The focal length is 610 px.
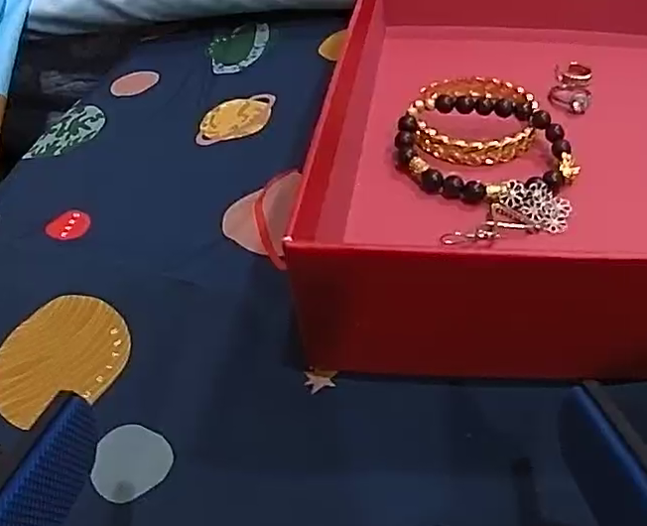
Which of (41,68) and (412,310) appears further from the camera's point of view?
(41,68)

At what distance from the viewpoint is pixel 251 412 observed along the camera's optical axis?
166mm

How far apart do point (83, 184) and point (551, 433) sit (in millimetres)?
215

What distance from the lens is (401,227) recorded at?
8.26 inches

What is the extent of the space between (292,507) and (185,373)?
0.055 m

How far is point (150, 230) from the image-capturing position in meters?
0.228

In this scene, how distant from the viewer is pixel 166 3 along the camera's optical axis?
0.344m

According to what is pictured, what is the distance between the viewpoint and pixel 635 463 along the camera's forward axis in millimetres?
84

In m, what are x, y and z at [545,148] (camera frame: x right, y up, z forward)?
(0.091, 0.046, 0.235)

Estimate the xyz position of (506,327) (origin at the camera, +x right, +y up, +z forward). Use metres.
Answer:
(0.045, -0.016, 0.145)

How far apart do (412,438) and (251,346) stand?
0.187ft

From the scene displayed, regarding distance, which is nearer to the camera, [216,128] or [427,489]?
[427,489]

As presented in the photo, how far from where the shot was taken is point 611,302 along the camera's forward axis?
13.3cm

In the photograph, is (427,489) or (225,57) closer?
(427,489)

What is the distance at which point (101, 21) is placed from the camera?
355 mm

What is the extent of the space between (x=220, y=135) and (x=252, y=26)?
0.128 m

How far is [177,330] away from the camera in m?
0.190

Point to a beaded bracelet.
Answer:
[476,153]
